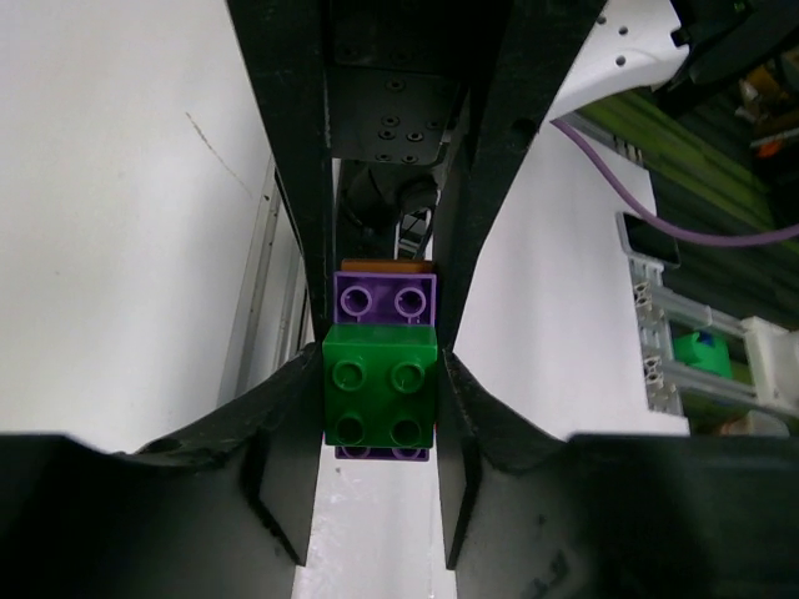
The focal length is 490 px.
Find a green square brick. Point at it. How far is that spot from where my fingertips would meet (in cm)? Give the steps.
Where the fingertips would meet: at (379, 358), depth ~ 14.9 cm
Green square brick: at (378, 367), depth ~ 13.6 cm
Forward = object depth - fingertip depth = 13.6 - 14.9 = -1.3 cm
Right of the fingertips ~ 0.0 cm
Down from the fingertips ~ 0.1 cm
Distance = sqrt(forward**2 + right**2 + down**2) = sqrt((-1.3)**2 + 0.0**2 + 0.1**2) = 1.3 cm
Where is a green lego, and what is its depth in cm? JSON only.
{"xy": [700, 350], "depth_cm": 79.6}
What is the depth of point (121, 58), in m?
0.448
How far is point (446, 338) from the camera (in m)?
0.162
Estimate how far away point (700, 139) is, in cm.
335.3
